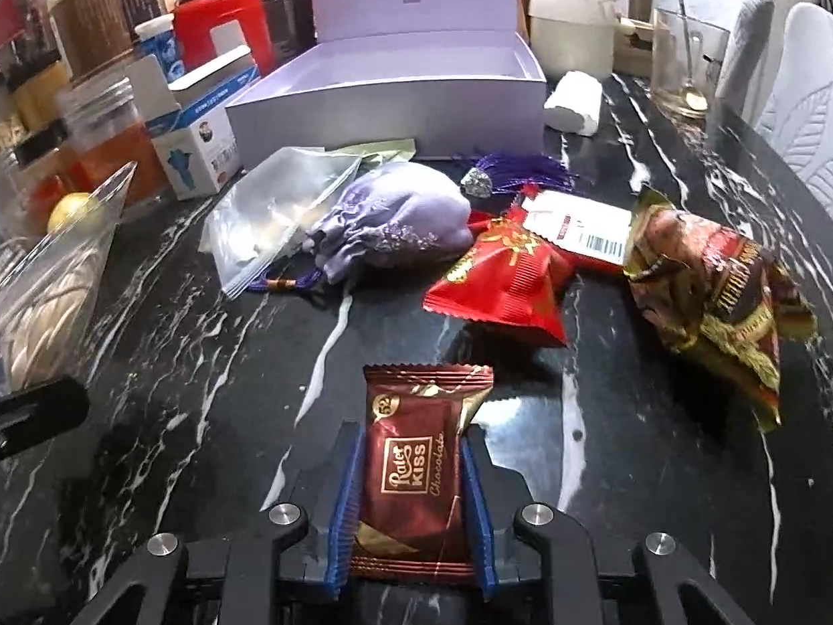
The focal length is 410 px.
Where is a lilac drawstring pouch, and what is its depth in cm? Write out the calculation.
Location: (399, 215)
Endpoints: (308, 235), (467, 200)
Span in the image = √((467 − 308)² + (235 − 200)²) = 163 px
Real span ≈ 7.2 cm
Distance = focal length × real span / span in the image = 410 × 7.2 / 163 = 18.1 cm
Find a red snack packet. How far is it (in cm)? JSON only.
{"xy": [410, 535], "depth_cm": 9.7}
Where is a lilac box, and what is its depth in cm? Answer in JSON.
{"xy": [421, 55], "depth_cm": 38.6}
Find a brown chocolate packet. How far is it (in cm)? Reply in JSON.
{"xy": [718, 296], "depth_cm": 10.8}
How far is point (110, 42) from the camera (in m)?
0.187
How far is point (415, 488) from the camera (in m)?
0.102
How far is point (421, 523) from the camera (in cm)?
9.8
